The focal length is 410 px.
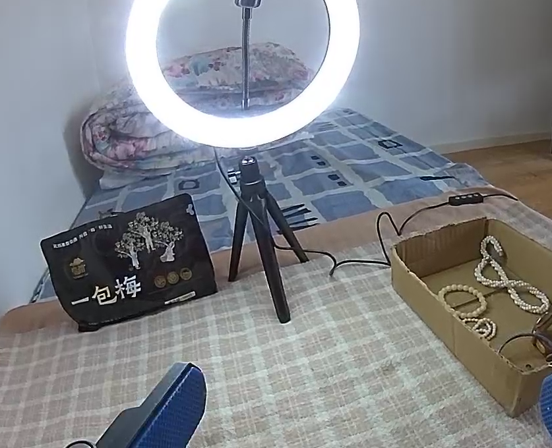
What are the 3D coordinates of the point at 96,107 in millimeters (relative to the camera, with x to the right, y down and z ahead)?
(-535, -336, 1072)

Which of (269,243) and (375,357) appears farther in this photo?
(269,243)

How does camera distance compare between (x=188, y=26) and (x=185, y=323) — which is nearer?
(x=185, y=323)

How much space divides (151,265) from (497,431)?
0.465 meters

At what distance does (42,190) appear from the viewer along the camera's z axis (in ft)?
2.891

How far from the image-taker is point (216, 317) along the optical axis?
0.527 m

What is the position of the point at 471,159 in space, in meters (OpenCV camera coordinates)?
(0.935, -0.333, 1.804)

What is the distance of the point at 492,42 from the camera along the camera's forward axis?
168.7 cm

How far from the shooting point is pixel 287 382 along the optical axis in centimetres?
40.3

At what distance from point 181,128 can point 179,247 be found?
17.8 centimetres

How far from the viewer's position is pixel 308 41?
159.0cm

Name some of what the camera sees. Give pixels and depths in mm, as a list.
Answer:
- black tripod [243,35]: 416 mm
- black printed bag [131,263]: 539 mm

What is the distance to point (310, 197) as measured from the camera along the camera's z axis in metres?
0.872

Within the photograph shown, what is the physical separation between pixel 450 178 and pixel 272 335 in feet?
1.930

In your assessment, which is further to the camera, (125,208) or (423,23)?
(423,23)

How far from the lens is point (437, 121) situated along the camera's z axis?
6.030 feet

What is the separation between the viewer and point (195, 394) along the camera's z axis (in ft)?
0.356

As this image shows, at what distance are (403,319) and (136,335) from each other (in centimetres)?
35.5
